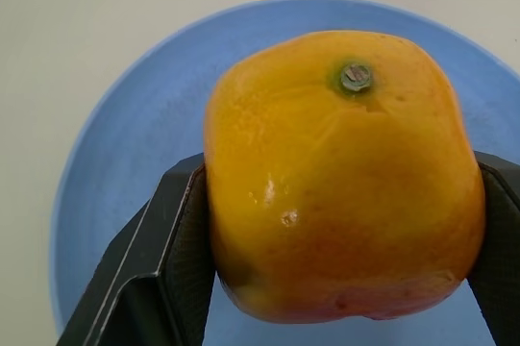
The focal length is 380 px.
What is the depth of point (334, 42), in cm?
8.0
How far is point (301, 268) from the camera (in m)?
0.067
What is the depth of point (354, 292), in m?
0.070
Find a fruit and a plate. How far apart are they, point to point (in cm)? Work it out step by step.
Fruit: at (347, 192), depth ≈ 6.5 cm
Plate: at (144, 127), depth ≈ 16.0 cm
Offset across the image ≈ 6.9 cm
Depth offset = 16.0 − 6.5 = 9.5 cm
Total distance = √(offset across the image² + depth offset²) = √(6.9² + 9.5²) = 11.7 cm
